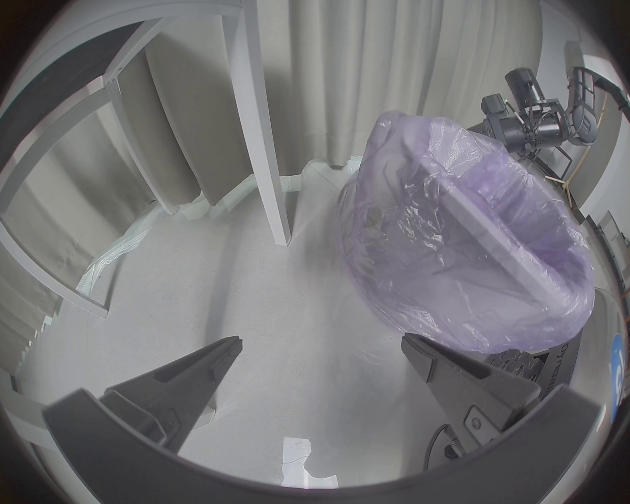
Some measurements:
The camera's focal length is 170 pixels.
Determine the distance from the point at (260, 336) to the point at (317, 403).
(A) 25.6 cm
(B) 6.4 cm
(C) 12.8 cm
C

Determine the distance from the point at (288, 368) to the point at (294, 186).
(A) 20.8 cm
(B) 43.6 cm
B

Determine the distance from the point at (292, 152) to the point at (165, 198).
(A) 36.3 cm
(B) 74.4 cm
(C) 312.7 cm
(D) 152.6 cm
A

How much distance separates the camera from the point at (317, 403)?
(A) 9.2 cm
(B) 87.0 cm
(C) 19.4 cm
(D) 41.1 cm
C

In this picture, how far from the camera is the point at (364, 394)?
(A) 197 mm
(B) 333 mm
A

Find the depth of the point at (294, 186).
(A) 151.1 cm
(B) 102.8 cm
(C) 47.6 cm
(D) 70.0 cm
C

